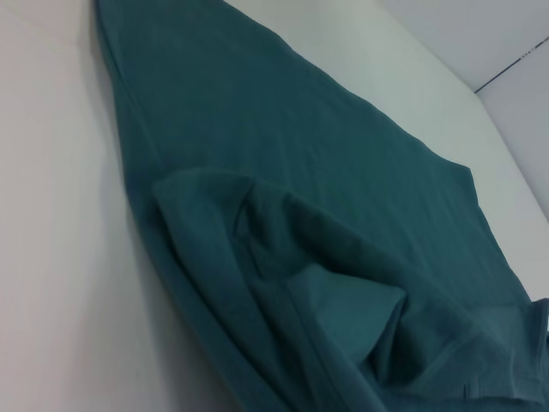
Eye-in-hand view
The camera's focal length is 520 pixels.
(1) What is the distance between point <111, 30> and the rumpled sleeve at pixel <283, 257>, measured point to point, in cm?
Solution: 17.5
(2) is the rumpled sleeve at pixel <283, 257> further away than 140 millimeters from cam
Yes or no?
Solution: Yes.
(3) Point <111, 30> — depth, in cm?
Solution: 32.3
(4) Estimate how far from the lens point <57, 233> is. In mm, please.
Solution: 221
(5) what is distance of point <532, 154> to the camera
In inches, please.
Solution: 38.9
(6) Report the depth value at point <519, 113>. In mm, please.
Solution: 1032
